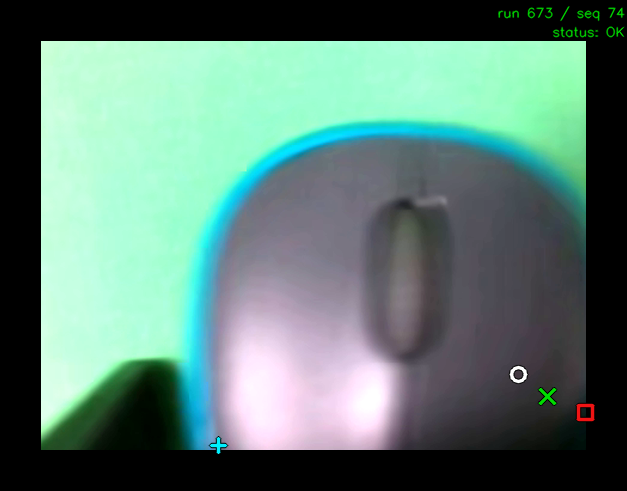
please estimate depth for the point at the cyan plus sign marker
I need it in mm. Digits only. 76
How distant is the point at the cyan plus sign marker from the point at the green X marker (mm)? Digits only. 40
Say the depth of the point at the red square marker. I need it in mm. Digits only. 74
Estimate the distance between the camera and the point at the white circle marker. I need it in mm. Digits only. 70
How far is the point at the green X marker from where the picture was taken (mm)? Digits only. 71
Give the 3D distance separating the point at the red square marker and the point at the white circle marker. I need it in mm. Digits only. 11
